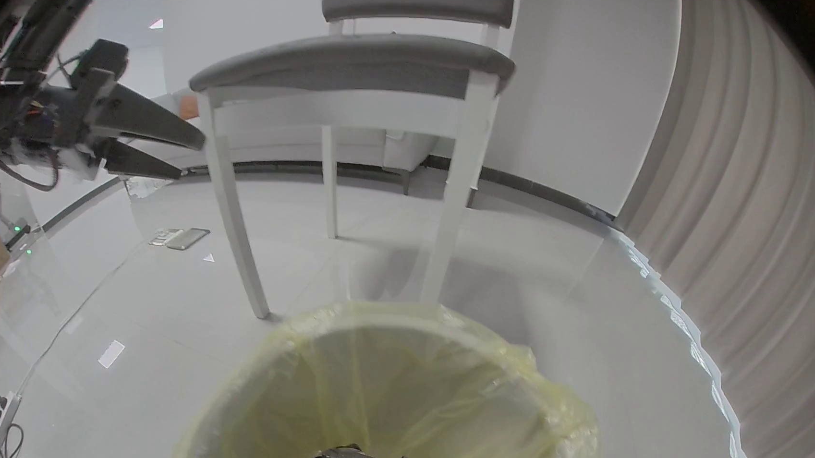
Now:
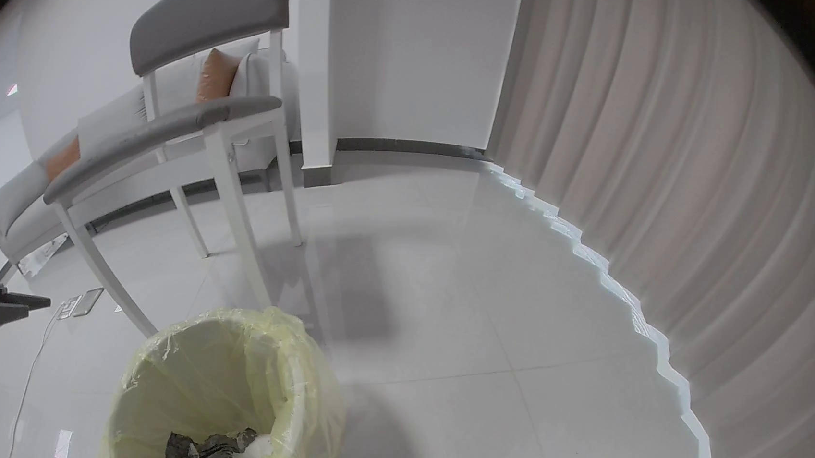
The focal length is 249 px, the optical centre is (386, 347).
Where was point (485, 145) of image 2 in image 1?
[617, 212]
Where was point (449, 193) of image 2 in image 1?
[584, 253]
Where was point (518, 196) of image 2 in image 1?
[642, 274]
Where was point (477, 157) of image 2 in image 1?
[605, 221]
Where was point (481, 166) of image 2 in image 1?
[609, 232]
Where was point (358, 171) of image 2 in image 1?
[494, 203]
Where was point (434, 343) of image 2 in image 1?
hidden
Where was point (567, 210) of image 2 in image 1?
[690, 305]
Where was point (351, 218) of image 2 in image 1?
[493, 249]
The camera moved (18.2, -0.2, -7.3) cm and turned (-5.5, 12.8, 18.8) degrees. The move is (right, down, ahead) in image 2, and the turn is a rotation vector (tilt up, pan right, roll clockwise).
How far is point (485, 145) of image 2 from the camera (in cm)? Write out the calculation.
Same point in image 1: (617, 212)
Lens distortion: too large to triangulate
Depth: about 148.1 cm
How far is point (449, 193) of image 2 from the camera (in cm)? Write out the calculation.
Same point in image 1: (584, 253)
Lens distortion: too large to triangulate
Depth: about 108.8 cm
